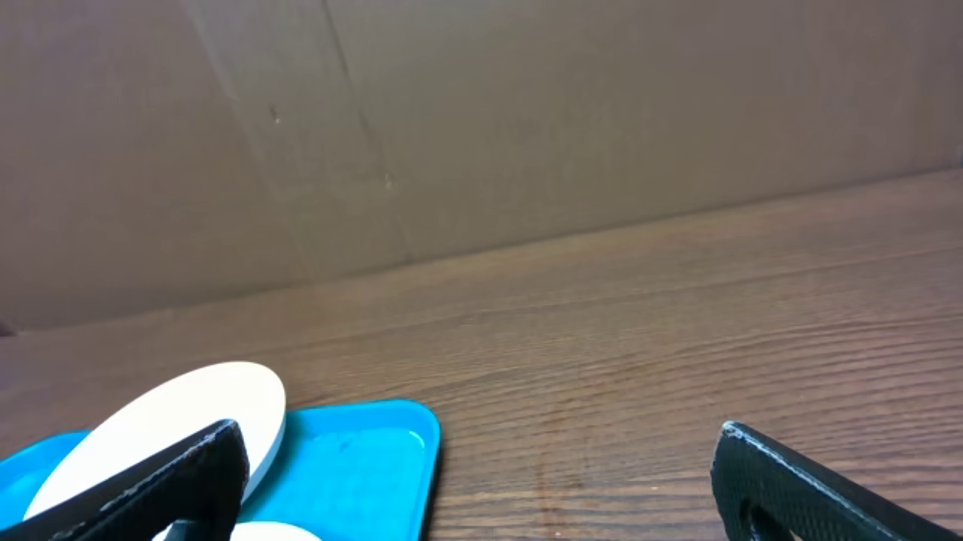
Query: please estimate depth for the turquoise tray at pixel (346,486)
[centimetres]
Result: 33 cm.
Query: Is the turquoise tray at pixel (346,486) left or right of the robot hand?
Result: Left.
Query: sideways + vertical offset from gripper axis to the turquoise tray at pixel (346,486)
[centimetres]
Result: 9 cm left and 20 cm down.
